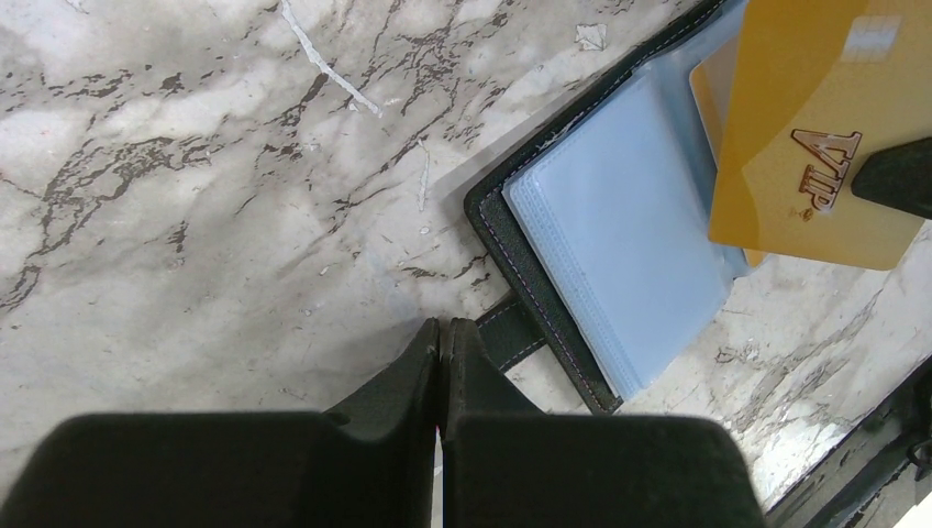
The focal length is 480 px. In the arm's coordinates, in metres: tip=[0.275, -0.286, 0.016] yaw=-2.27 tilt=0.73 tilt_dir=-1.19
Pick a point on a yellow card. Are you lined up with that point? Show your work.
Yellow card: pixel (830, 103)
Where the gripper would land if lowered straight down: (442, 324)
Gap right in the picture ≈ 0.087 m
Gap up in the picture ≈ 0.067 m
Picture right, in the arm's axes = (cos(yaw), sin(yaw)) = (cos(-2.27), sin(-2.27)) = (-0.644, -0.765)
Picture up, in the arm's axes = (-sin(yaw), cos(yaw)) = (0.765, -0.644)
Move = gap right × picture right + gap up × picture up = 0.087 × (-0.644, -0.765) + 0.067 × (0.765, -0.644) = (-0.005, -0.110) m
New position = tip + move = (0.275, -0.286) + (-0.005, -0.110) = (0.270, -0.396) m
Distance to move = √((-0.005)² + (-0.110)²) = 0.110 m
Lined up (within 0.02 m)? 0.110 ≥ 0.02, so no
